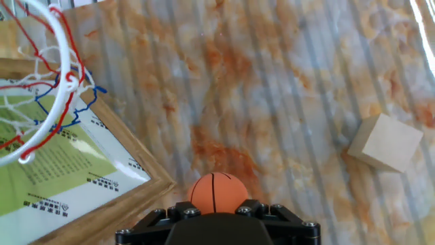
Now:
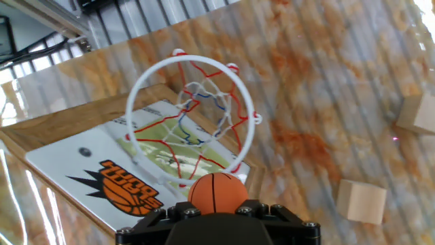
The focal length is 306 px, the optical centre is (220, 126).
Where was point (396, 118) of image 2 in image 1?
[349, 144]
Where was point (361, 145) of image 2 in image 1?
[300, 173]
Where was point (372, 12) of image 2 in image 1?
[334, 13]
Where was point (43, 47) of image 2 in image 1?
out of view
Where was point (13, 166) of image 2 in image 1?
out of view
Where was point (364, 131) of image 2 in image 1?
[306, 155]
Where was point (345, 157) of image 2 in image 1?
[278, 185]
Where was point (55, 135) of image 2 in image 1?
out of view
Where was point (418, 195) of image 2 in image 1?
out of view
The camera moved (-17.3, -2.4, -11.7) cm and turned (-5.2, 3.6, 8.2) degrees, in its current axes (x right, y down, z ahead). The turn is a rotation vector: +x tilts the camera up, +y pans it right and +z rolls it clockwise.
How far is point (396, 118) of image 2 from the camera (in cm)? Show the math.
Match in image 1: (349, 144)
Lens distortion: small
Without the rotation = (349, 144) rotated by (5.2, -3.6, -8.2) degrees = (326, 99)
Disparity in x = 326 - 396 = -70 px
Pixels from centre = 326 - 220 = 106 px
Depth = (focal length · move right - pixels from centre · move ahead) / disparity = (306 · (-17.3) - 106 · (-11.7)) / (-70) = (-5293.8 - (-1240.2)) / (-70) = -4053.6 / (-70) = 57.9 cm
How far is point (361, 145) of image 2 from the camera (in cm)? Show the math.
Match in image 1: (300, 173)
Lens distortion: small
Without the rotation = (300, 173) rotated by (5.2, -3.6, -8.2) degrees = (283, 134)
Disparity in x = 283 - 361 = -78 px
Pixels from centre = 283 - 220 = 63 px
Depth = (focal length · move right - pixels from centre · move ahead) / disparity = (306 · (-17.3) - 63 · (-11.7)) / (-78) = (-5293.8 - (-737.1)) / (-78) = -4556.7 / (-78) = 58.4 cm
